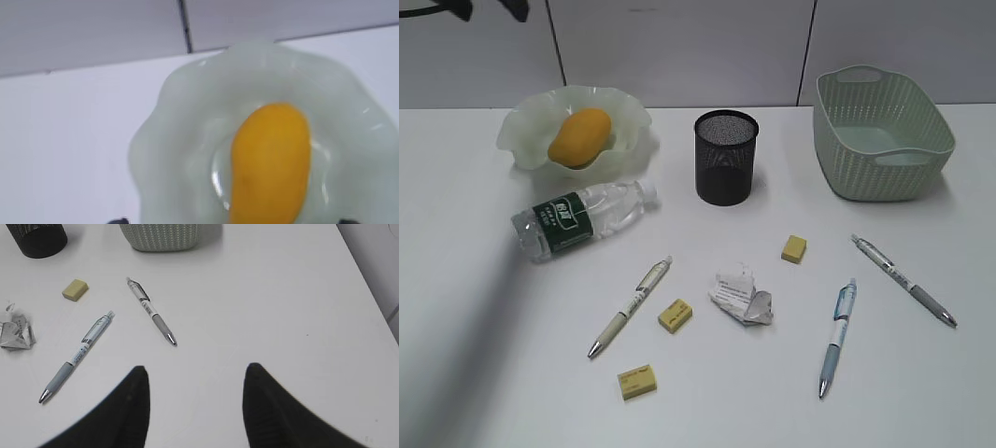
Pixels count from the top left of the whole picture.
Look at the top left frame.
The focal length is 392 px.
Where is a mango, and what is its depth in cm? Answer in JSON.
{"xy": [271, 171], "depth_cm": 30.5}
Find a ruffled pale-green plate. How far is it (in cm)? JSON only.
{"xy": [182, 126], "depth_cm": 32.9}
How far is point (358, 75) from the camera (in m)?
0.380
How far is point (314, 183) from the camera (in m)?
0.355
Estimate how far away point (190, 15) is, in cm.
31.2
